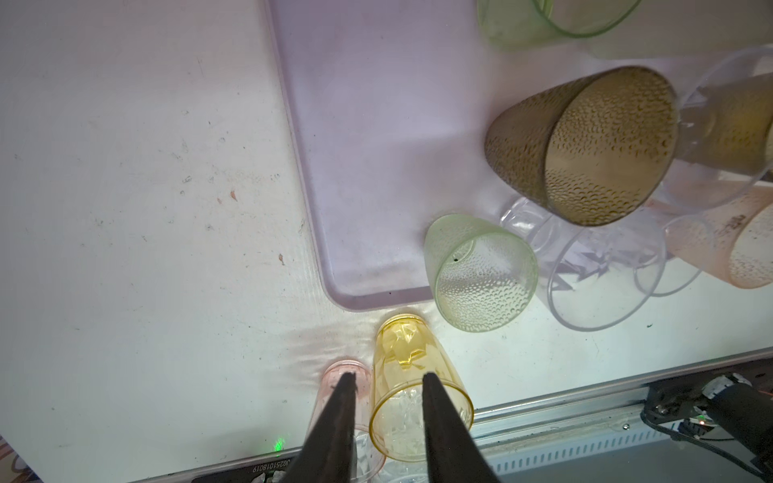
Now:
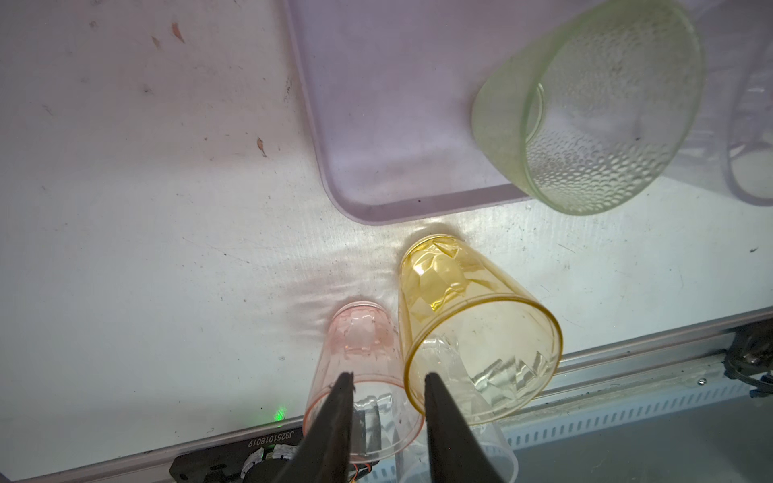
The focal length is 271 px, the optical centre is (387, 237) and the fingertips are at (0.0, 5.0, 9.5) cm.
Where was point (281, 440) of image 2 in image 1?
[279, 467]
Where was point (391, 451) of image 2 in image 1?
[364, 478]
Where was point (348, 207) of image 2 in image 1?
[338, 298]
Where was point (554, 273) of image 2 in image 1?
[494, 341]
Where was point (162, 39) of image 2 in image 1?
[223, 199]
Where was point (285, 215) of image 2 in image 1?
[294, 301]
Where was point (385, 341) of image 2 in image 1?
[363, 393]
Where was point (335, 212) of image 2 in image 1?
[329, 300]
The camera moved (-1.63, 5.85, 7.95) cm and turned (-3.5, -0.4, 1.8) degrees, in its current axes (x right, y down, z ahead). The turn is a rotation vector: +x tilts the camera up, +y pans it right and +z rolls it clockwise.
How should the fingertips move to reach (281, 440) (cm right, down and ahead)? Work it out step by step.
Match in image 1: (279, 467)
Lens distortion: small
With the camera's turn undone = (279, 467) rotated by (3.5, 0.4, -1.8) degrees = (293, 442)
Parallax in x = 293 - 281 = 12 px
Pixels from centre = 293 - 387 = -94 px
Depth = (focal length * move right - pixels from centre * move ahead) / parallax = (271 * (-1.63) - (-94) * 7.95) / 12 = (-441.73 - (-747.3)) / 12 = 305.57 / 12 = 25.5 cm
Right of the camera ~ -10.0 cm
Down from the camera ~ 17.9 cm
From the fingertips = (right, down, depth) - fingertips = (-10.0, 17.9, 25.5) - (0.0, 5.0, 9.5) = (-10.0, 12.9, 16.0) cm
Would closing now pinch that exact spot? no
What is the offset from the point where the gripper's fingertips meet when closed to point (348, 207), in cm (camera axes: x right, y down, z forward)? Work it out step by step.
Match in image 1: (338, 298)
Lens distortion: small, but non-square pixels can throw off triangulation
Depth by eye ~ 18.1 cm
Right of the camera = (x - centre x) * depth / focal length = (348 - 387) * 18.1 / 271 = -2.6 cm
Down from the camera = (y - centre y) * depth / focal length = (207 - 237) * 18.1 / 271 = -2.0 cm
From the fingertips = (right, down, depth) - fingertips = (-2.6, -2.0, 18.1) - (0.0, 5.0, 9.5) = (-2.6, -7.0, 8.6) cm
Would closing now pinch that exact spot? no
